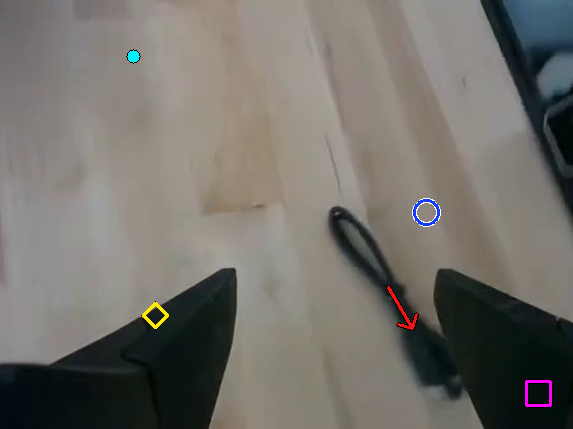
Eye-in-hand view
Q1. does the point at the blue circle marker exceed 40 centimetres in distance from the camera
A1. no

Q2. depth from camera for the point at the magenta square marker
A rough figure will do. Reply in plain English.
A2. The point at the magenta square marker has a depth from the camera of 6 centimetres.

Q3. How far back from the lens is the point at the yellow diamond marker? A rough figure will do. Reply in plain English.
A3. Along the camera's viewing axis, the point at the yellow diamond marker is 8 centimetres out.

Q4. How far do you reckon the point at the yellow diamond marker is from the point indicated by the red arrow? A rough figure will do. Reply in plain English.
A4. The point indicated by the red arrow lies at a distance from the point at the yellow diamond marker of about 16 centimetres.

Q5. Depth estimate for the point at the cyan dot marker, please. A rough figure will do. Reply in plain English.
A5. The camera depth at the point at the cyan dot marker is 22 centimetres.

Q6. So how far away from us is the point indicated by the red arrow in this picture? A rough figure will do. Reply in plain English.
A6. Seen from the camera, the point indicated by the red arrow lies at a depth of 20 centimetres.

